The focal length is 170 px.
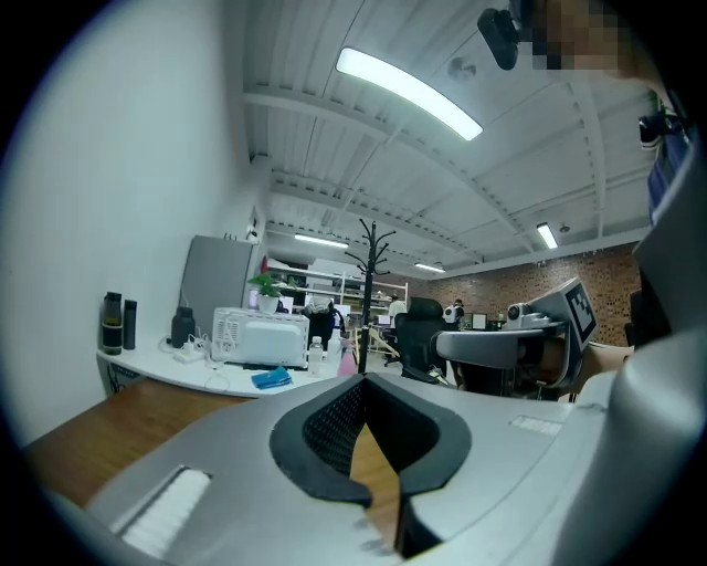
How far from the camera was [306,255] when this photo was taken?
3832 mm

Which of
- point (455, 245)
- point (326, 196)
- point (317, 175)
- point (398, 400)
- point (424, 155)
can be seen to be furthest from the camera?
point (455, 245)

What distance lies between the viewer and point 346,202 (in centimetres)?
238.6

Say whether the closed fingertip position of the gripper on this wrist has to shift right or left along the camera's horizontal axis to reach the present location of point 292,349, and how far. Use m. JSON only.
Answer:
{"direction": "left", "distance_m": 0.303}

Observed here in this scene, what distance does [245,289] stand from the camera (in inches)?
41.88

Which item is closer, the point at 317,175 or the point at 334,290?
the point at 317,175

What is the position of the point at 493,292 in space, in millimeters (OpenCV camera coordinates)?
(3500, 215, 3534)

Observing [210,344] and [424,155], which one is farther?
[424,155]

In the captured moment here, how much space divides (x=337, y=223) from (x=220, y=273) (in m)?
2.663

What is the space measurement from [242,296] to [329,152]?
1.856m

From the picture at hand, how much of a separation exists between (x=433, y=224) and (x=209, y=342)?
3.581 m

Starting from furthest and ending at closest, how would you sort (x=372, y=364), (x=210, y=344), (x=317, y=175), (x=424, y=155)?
(x=372, y=364)
(x=317, y=175)
(x=424, y=155)
(x=210, y=344)

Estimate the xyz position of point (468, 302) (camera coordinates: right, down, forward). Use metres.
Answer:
(3.079, 0.501, 4.010)

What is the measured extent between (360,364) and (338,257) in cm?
322.3

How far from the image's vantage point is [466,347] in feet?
0.416

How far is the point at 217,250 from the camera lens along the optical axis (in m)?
0.999

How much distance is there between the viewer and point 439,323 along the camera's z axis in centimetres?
125.1

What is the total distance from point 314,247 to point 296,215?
2.984 ft

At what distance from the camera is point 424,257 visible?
4304 millimetres

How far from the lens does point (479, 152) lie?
1.290 m

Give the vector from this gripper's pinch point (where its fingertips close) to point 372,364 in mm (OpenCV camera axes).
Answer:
(310, 1435, 2788)

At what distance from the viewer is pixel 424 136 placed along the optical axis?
1308 millimetres

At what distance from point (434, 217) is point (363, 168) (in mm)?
1613

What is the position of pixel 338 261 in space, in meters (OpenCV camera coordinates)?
(-0.410, -0.543, 3.969)

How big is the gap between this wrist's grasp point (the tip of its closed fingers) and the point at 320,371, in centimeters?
72.1

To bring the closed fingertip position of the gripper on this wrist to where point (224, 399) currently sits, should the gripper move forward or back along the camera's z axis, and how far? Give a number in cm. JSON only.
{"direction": "forward", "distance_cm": 28.0}
